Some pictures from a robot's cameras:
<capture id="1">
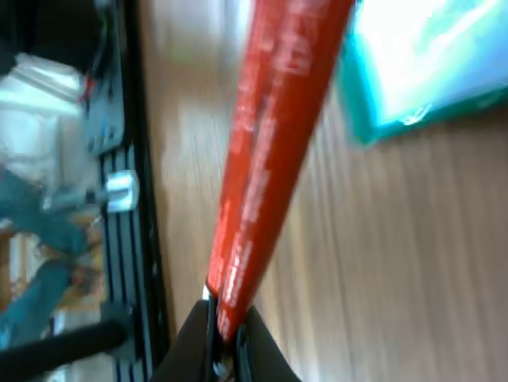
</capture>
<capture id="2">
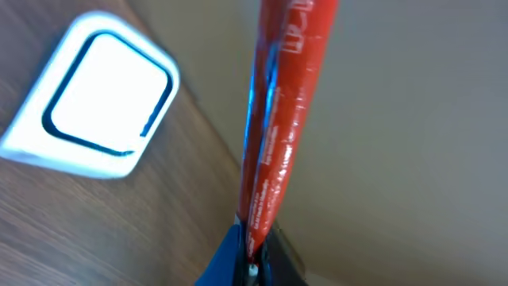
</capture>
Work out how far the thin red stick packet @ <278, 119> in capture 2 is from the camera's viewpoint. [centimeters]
6.2cm
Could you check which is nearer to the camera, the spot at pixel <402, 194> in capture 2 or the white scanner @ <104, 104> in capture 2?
the white scanner @ <104, 104> in capture 2
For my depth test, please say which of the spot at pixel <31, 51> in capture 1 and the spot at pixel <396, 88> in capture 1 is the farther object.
the spot at pixel <31, 51> in capture 1
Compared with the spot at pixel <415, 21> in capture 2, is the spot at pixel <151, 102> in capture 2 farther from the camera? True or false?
true
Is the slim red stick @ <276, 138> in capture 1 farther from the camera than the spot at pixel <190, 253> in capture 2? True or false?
false
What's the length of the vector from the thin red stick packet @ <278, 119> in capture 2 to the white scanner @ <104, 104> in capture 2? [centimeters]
18.5cm
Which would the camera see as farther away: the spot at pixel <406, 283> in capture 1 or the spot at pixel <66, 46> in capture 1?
the spot at pixel <66, 46> in capture 1
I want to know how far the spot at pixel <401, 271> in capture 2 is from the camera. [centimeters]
47.5cm
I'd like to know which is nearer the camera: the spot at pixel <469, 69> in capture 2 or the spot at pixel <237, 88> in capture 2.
the spot at pixel <469, 69> in capture 2
